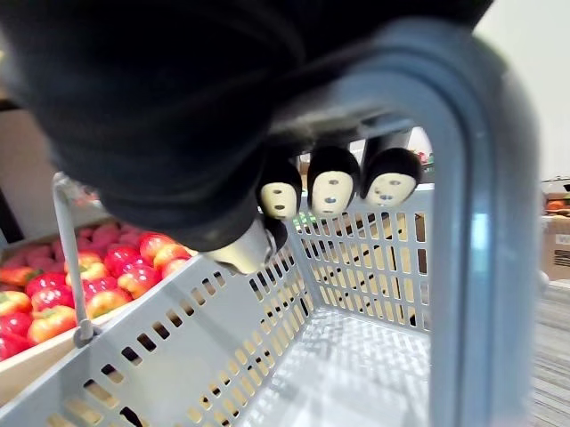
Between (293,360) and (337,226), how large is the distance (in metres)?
0.170

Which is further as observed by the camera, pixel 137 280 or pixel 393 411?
pixel 137 280

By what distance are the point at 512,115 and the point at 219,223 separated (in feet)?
0.217

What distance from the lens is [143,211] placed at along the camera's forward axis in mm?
66

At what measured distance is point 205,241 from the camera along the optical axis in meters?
0.080

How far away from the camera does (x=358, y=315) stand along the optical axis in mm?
354

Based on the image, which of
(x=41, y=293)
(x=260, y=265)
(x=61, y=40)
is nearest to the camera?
(x=61, y=40)

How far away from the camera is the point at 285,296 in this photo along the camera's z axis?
1.159ft

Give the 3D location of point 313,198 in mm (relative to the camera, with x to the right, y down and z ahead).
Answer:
(13, -9, 100)

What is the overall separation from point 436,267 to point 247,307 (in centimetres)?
26.6

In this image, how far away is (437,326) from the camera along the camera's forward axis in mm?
62

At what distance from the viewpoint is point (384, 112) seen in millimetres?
61

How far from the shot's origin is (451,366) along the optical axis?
61 millimetres

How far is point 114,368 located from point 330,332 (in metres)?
0.236

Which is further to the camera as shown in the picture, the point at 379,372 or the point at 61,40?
the point at 379,372

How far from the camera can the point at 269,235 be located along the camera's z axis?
0.353ft

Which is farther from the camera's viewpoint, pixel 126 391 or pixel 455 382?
pixel 126 391

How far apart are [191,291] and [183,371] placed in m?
0.074

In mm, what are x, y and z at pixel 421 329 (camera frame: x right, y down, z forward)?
(160, 119, 301)

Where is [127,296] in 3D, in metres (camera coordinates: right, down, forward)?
(-0.275, 0.134, 0.491)

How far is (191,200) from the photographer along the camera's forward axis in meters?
0.064

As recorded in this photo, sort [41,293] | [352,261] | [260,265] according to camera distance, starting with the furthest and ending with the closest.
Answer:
[41,293] > [352,261] > [260,265]

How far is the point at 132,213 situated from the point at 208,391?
0.267m
